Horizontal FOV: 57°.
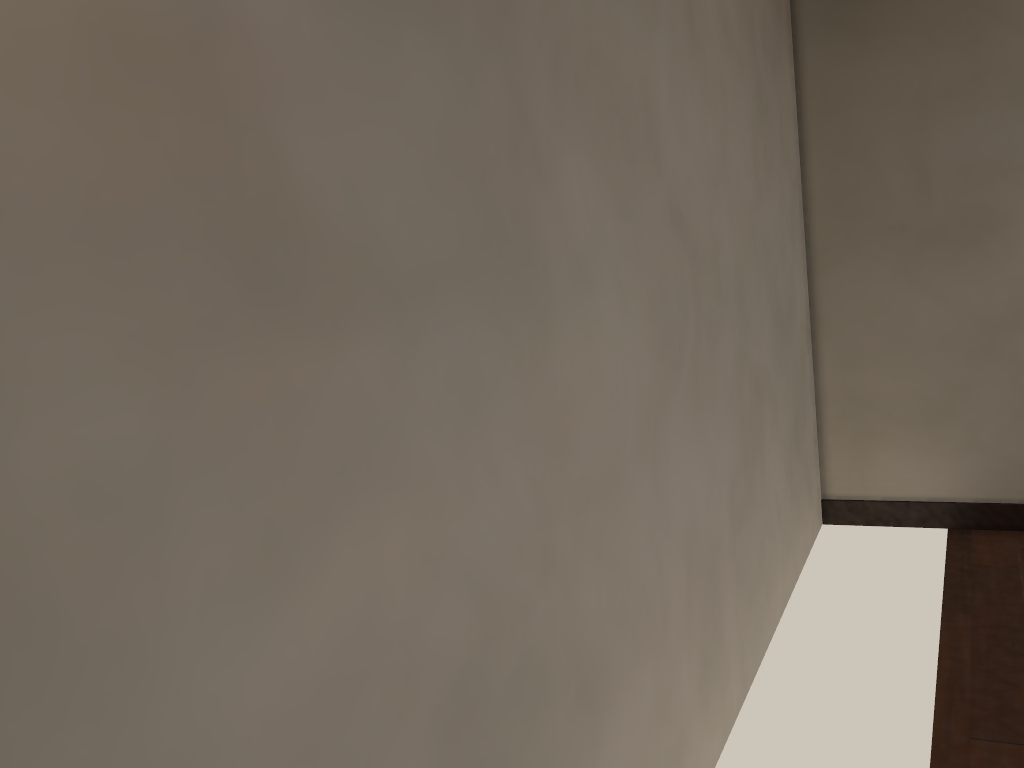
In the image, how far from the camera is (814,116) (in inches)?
121.47

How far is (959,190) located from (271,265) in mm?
2743

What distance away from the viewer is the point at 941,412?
3.090 metres

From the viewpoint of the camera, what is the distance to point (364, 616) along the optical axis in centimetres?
86.9

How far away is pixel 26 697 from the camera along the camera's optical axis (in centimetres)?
56.2

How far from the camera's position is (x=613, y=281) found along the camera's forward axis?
1.491m

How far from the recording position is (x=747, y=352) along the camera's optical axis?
2.334 metres

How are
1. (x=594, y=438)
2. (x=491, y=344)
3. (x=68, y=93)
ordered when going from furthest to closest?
(x=594, y=438) → (x=491, y=344) → (x=68, y=93)

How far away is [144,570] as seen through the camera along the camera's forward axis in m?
0.644

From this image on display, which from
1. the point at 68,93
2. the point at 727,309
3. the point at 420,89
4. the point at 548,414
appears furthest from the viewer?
the point at 727,309

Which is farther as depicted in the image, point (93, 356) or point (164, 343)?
point (164, 343)

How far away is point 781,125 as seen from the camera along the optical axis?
2848mm

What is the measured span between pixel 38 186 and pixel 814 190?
290.5 centimetres

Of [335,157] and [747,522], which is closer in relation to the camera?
[335,157]

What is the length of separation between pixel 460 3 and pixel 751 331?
1.500m

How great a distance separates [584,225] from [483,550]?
543 mm

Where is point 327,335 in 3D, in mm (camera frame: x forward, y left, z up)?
(832, 163, 43)

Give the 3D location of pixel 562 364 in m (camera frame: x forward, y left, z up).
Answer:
(1.298, -0.069, 0.027)

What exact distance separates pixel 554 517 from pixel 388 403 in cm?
41.8

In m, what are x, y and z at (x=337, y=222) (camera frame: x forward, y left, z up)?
(0.851, 0.157, 0.146)

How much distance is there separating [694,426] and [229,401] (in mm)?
1301

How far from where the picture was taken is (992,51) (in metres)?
2.836

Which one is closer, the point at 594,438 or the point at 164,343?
the point at 164,343
